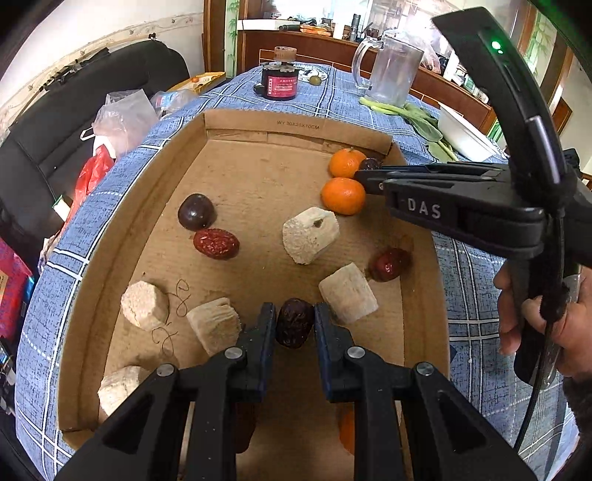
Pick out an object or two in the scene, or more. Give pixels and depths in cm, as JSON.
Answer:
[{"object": "shallow cardboard tray", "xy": [110, 237], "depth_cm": 11.0}, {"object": "red date", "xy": [216, 243], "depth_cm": 13.4}, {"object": "dark wrinkled date", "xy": [293, 328], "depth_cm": 11.3}, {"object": "oranges", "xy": [343, 195], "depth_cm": 15.6}, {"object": "dark round fruit", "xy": [195, 217], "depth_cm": 14.3}]

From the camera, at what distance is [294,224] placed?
132mm

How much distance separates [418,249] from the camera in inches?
5.61

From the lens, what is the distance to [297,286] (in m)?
0.141

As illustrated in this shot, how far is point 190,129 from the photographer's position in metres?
0.180

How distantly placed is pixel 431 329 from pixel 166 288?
0.545ft

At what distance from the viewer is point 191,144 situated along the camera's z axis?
189 millimetres

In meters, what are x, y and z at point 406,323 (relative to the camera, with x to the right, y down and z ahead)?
(0.074, 0.050, 0.133)

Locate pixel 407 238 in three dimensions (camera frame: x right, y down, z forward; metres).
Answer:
(0.085, -0.008, 0.159)

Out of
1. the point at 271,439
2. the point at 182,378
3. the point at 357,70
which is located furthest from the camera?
the point at 357,70

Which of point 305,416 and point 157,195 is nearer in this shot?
point 305,416

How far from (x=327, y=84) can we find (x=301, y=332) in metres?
0.469

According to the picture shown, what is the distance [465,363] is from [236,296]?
0.178m

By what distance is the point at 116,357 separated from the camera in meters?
0.099

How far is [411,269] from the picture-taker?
0.474ft

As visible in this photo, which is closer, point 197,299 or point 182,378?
point 182,378

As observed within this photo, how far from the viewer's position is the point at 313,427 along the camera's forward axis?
0.096 m

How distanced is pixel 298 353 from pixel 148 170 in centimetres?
16.5
